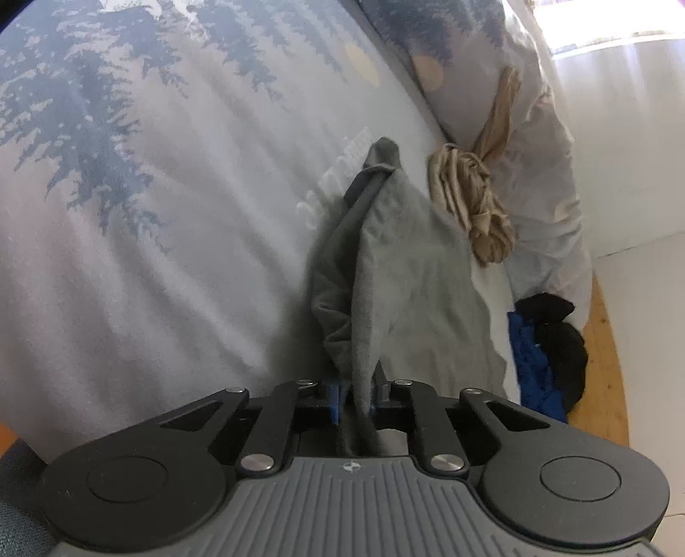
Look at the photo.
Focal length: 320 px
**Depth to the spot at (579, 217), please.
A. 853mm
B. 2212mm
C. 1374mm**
A. 853mm

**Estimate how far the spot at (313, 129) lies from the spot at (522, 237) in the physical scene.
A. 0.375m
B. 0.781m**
B. 0.781m

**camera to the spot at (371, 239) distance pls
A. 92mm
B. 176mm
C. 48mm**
B. 176mm

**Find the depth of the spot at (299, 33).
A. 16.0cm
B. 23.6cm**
B. 23.6cm

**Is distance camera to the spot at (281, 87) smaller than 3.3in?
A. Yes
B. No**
B. No

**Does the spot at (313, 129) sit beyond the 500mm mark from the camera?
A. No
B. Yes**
A. No

